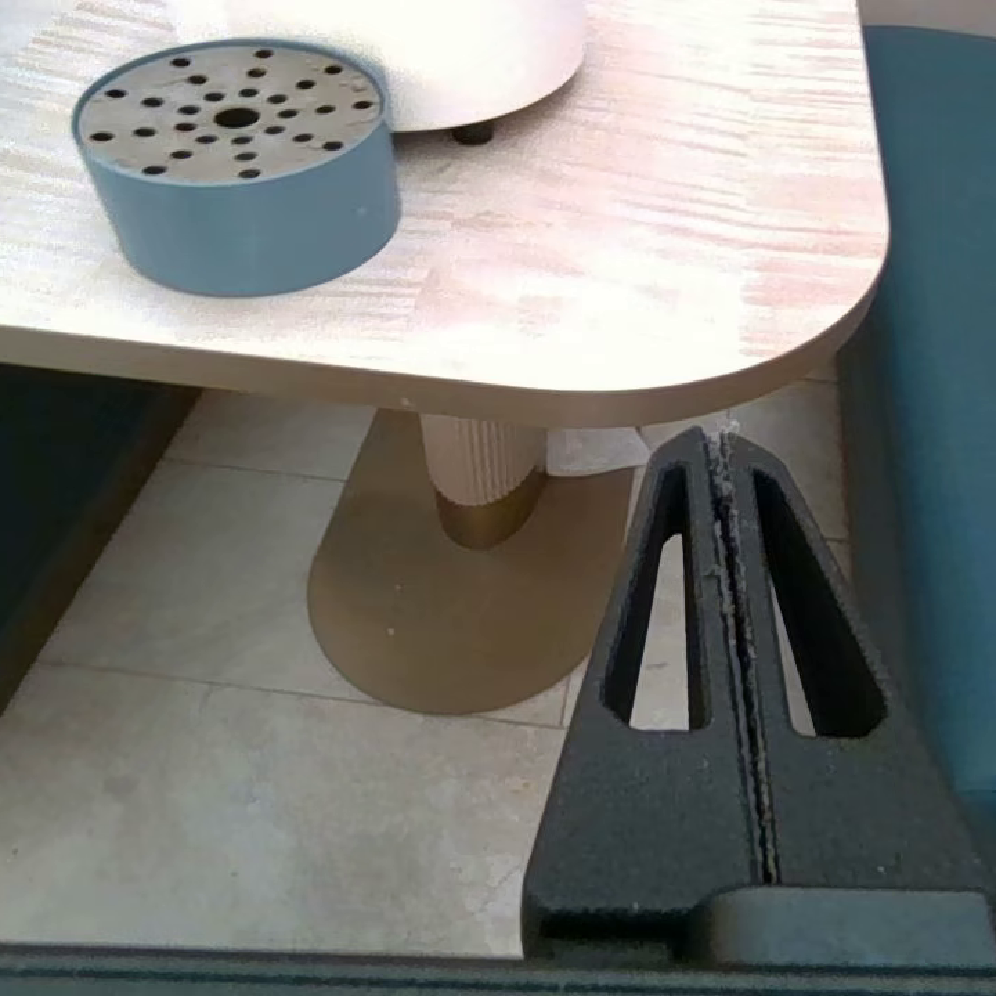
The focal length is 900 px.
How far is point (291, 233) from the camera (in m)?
0.347
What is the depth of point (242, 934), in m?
0.888
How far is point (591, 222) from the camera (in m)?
0.408
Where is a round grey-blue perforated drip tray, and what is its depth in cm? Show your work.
Location: (230, 133)
Edges: (97, 188), (390, 146)
Apparent size = sqrt((390 - 97)**2 + (188 - 146)**2) = 296 px
Physical size ~ 11.1 cm
Distance = focal length * physical size / apparent size = 900 * 11.1 / 296 = 33.8 cm
